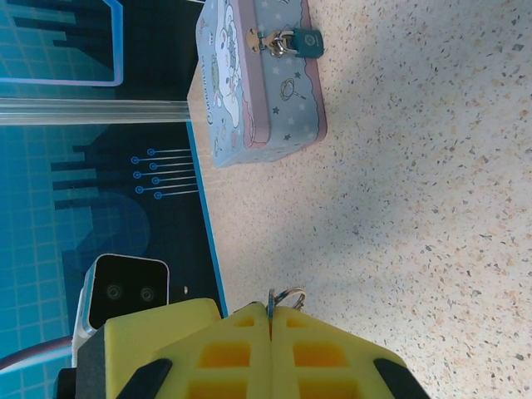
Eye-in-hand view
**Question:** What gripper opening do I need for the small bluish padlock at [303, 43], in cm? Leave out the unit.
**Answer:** 2.4

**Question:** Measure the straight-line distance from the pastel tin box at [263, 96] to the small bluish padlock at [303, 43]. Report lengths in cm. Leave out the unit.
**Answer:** 6.2

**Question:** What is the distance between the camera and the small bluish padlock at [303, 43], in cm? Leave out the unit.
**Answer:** 28.5

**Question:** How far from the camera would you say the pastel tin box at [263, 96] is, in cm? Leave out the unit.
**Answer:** 27.5

